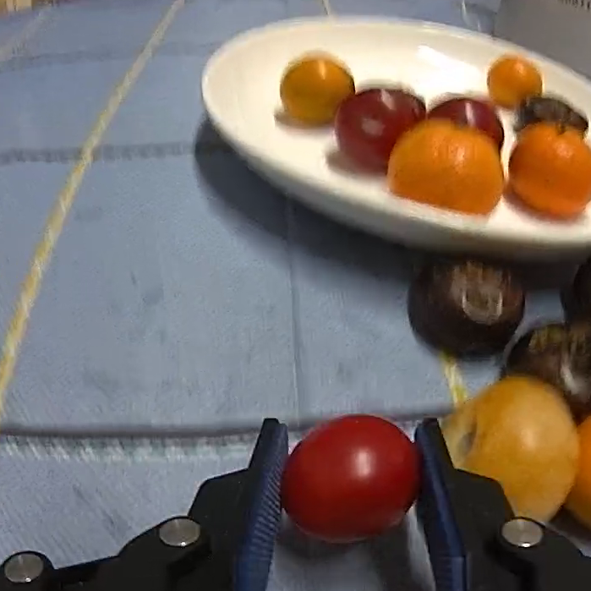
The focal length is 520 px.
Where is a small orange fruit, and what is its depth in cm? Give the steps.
Pixel: (442, 164)
Endpoints: (393, 151), (504, 178)
Size in pixels = sqrt((504 - 393)^2 + (178 - 151)^2) = 114 px
Actual size: about 4.4 cm
Distance from the camera = focal length * actual size / size in pixels = 520 * 4.4 / 114 = 20.1 cm
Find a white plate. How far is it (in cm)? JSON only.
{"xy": [438, 61], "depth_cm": 34.2}
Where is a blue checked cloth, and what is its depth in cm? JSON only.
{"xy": [198, 305], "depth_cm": 18.3}
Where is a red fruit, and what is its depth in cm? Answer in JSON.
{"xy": [372, 118], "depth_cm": 21.5}
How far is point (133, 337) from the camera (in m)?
0.170
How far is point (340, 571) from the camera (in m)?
0.125
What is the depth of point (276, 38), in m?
0.295
